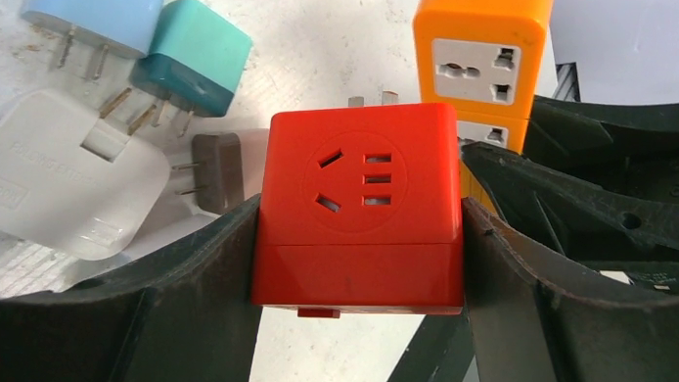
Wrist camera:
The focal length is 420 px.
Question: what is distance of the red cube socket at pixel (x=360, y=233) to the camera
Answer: 11.5 cm.

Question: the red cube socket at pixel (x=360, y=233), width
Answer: 5.7 cm.

